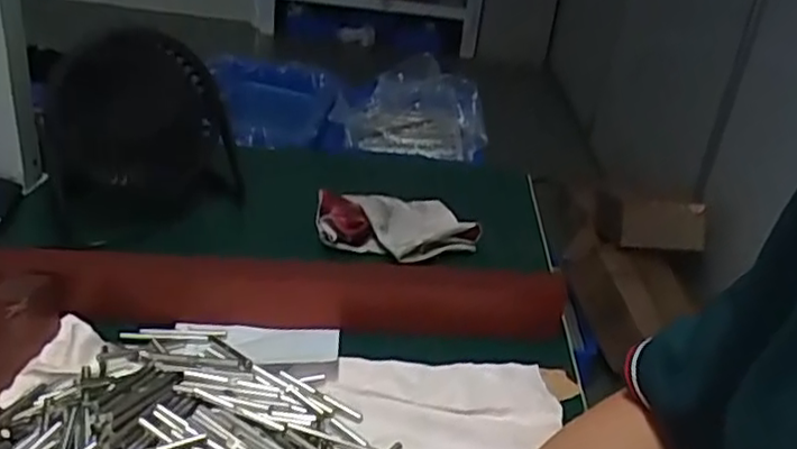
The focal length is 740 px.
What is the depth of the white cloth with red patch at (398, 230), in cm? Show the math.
Edge pixels: (315, 221), (480, 237)
Actual size ~ 13.2 cm
Size in the image = sqrt((480 - 315)**2 + (237 - 221)**2) = 166 px
Depth = focal length * actual size / size in the image = 740 * 13.2 / 166 = 58.8 cm
